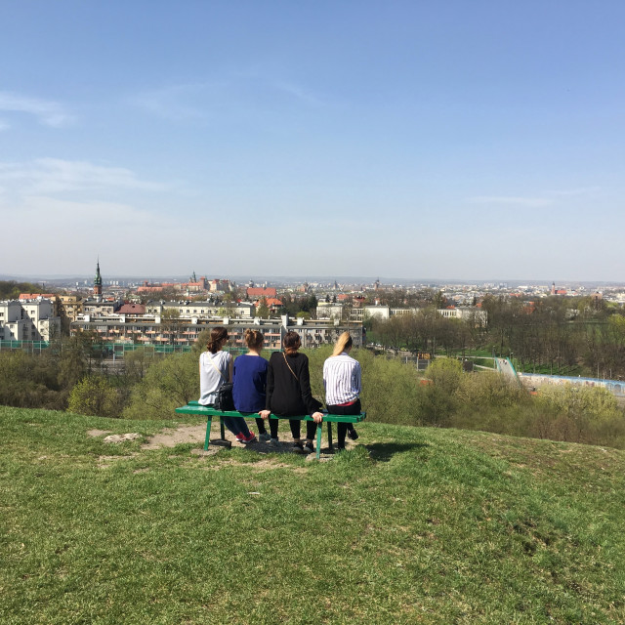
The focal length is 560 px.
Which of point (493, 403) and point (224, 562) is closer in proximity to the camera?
point (224, 562)

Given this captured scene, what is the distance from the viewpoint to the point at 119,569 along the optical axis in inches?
187

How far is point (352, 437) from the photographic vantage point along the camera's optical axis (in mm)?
8938

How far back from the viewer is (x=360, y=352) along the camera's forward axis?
1566 inches

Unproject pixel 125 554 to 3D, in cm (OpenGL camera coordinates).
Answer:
(-168, -218, -501)

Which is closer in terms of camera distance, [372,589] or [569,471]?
[372,589]

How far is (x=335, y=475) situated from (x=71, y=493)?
3.15 meters

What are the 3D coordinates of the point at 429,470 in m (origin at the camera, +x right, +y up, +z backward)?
(1.54, -2.08, -7.36)

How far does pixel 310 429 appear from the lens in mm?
8609

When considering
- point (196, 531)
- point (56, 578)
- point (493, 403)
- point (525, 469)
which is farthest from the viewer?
point (493, 403)

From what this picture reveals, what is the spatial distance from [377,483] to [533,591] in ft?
7.24

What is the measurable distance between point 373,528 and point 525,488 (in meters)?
3.36

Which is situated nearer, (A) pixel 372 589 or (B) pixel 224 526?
(A) pixel 372 589

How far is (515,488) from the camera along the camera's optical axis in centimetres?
767

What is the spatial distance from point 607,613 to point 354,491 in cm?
276

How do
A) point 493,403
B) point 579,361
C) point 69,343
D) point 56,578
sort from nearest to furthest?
point 56,578 → point 493,403 → point 69,343 → point 579,361

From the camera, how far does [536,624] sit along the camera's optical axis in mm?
4641

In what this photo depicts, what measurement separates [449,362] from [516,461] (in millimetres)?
42315

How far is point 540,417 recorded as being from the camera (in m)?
26.7

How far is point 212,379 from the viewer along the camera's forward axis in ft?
29.3

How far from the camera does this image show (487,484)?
289 inches

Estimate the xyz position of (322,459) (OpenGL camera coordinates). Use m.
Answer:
(0.15, -2.10, -7.94)

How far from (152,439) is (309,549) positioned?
513cm
